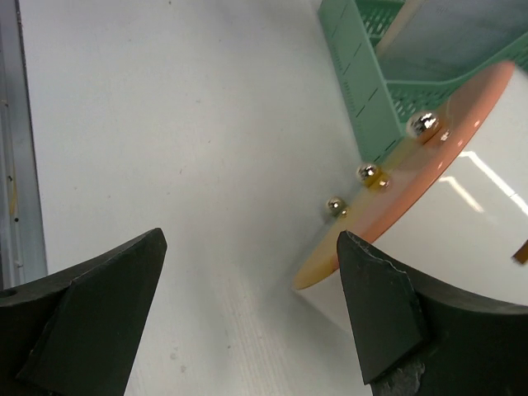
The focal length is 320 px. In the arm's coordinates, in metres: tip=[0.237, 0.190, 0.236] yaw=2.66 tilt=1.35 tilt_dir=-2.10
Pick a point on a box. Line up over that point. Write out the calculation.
Box: pixel (462, 206)
Going straight down, the gripper lands at: (214, 307)
Error right in the picture ≈ 0.103 m
Error up in the picture ≈ 0.019 m
Picture right, in the arm's axes = (cos(yaw), sin(yaw)) = (cos(2.66), sin(2.66)) = (-0.886, 0.463)
Picture up, in the arm's axes = (-sin(yaw), cos(yaw)) = (-0.463, -0.886)
Move = error right × picture right + error up × picture up = 0.103 × (-0.886, 0.463) + 0.019 × (-0.463, -0.886) = (-0.100, 0.031) m
Goal = tip + move = (0.237, 0.190) + (-0.100, 0.031) = (0.137, 0.221) m
Distance to move = √((-0.100)² + 0.031²) = 0.105 m
Lined up to begin with (within 0.02 m)? 0.105 ≥ 0.02, so no
